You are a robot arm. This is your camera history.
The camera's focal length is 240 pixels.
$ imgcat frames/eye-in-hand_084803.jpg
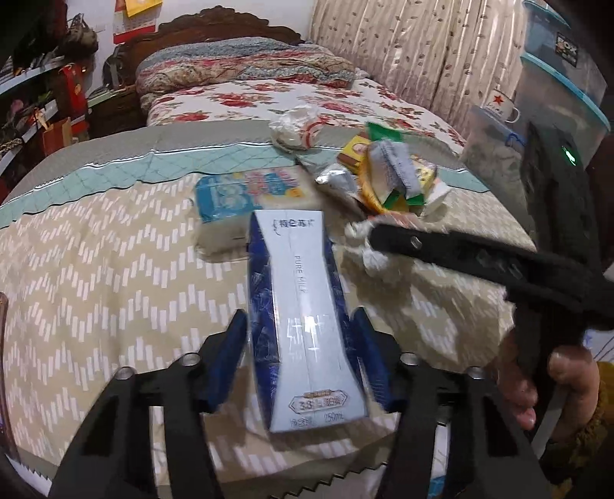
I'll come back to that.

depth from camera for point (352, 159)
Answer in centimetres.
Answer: 29.0
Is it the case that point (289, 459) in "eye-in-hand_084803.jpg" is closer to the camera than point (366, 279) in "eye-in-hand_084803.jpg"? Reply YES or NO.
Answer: YES.
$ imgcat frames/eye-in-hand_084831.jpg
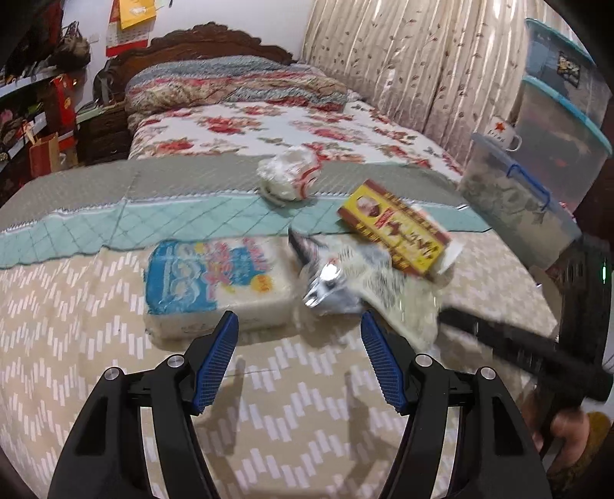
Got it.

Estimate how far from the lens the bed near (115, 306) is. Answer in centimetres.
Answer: 13.9
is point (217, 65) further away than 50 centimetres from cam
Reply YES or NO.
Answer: YES.
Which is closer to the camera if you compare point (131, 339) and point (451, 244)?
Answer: point (131, 339)
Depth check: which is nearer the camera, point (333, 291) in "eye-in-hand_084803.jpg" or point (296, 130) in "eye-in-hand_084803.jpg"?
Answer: point (333, 291) in "eye-in-hand_084803.jpg"
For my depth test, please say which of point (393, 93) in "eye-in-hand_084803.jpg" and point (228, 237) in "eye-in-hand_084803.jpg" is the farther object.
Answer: point (393, 93) in "eye-in-hand_084803.jpg"
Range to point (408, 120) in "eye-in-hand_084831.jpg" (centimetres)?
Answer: 125.2
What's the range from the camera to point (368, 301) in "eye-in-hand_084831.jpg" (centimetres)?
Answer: 16.1
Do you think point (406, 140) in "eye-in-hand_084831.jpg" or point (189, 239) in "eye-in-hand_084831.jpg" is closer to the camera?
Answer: point (189, 239) in "eye-in-hand_084831.jpg"
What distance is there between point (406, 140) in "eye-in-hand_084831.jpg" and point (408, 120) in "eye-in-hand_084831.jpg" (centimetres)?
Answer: 35.3
